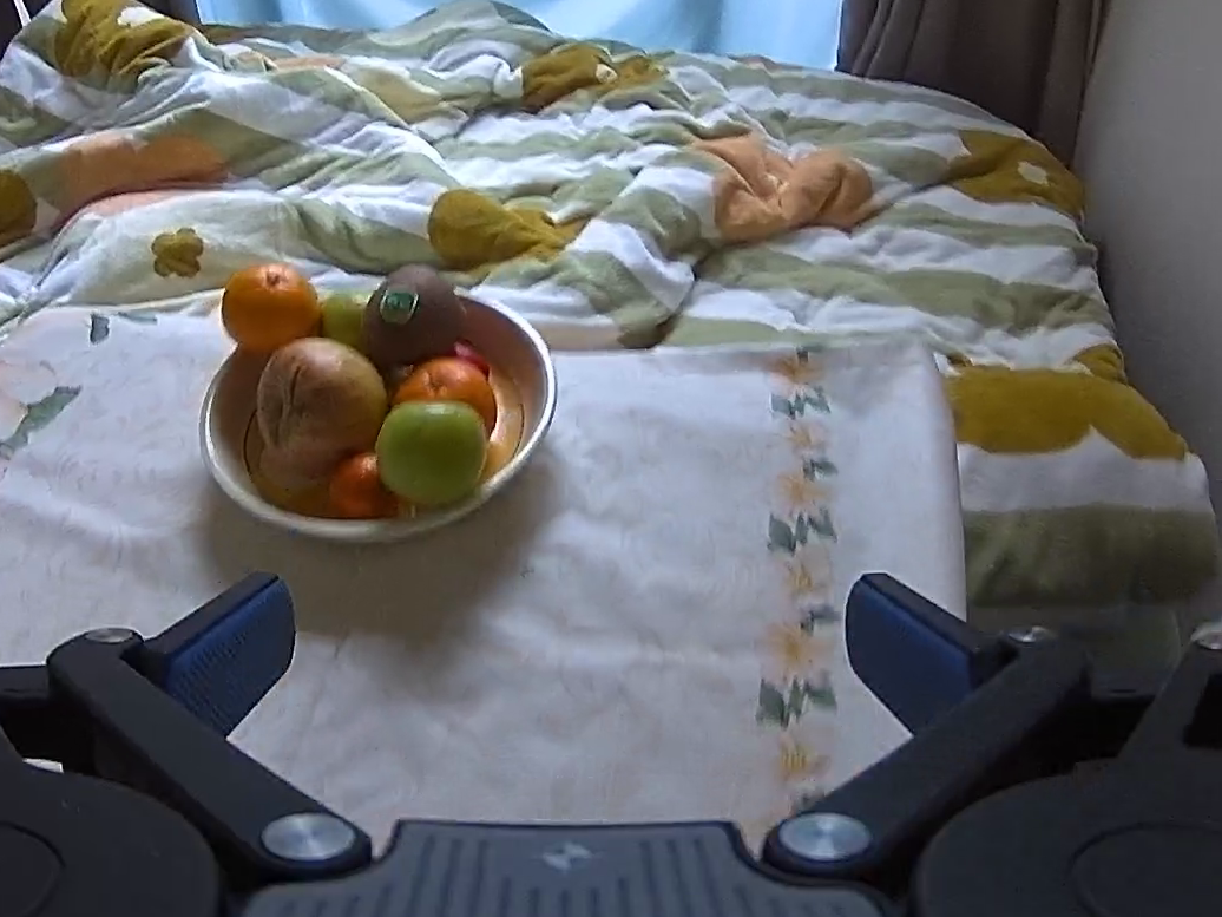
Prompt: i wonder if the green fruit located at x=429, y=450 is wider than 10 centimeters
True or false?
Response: false

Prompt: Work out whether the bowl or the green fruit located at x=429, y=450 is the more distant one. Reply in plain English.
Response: Comparing how far the bowl and the green fruit located at x=429, y=450 are from the camera, the farther is the bowl.

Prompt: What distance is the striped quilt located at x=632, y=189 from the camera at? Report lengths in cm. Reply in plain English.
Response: The camera is separated from the striped quilt by 93.6 centimeters.

